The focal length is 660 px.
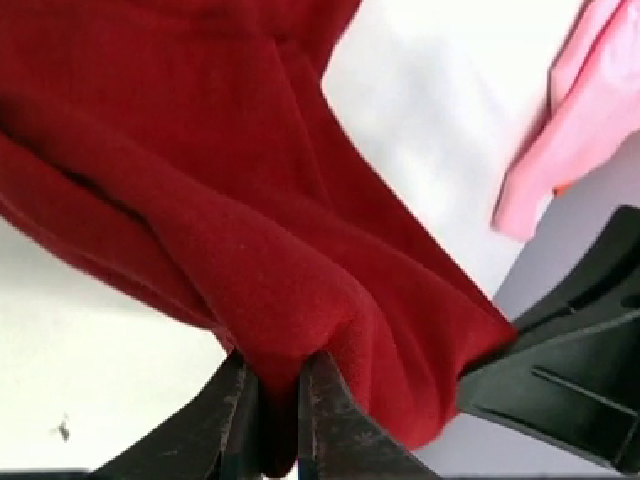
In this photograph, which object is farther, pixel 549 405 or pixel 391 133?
pixel 391 133

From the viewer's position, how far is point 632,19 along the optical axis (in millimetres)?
573

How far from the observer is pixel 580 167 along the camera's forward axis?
0.654 meters

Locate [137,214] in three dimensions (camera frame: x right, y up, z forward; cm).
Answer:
(-4.1, 0.6, 15.0)

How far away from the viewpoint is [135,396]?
32.9 cm

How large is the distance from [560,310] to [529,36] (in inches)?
12.33

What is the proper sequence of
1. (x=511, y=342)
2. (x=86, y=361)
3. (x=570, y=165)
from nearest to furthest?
(x=511, y=342)
(x=86, y=361)
(x=570, y=165)

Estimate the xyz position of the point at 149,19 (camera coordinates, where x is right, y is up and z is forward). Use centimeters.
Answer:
(-6.0, 7.6, 23.4)

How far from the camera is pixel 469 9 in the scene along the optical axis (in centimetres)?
41.6

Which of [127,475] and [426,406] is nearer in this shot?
[127,475]

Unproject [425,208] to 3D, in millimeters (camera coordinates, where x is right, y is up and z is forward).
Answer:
(79, 23, 498)

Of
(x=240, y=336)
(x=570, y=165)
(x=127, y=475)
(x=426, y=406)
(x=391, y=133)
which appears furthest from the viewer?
(x=570, y=165)

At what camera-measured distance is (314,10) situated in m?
0.298

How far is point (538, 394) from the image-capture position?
9.77 inches

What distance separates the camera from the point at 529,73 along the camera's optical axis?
1.760 ft

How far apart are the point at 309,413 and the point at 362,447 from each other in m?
0.018

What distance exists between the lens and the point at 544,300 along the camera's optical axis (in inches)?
10.32

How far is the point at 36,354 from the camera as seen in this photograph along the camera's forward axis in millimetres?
266

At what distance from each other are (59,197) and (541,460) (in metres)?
0.710

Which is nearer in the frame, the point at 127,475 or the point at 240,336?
the point at 127,475

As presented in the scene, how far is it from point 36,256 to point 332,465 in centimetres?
19.7

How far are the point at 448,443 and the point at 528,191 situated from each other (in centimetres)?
33.5
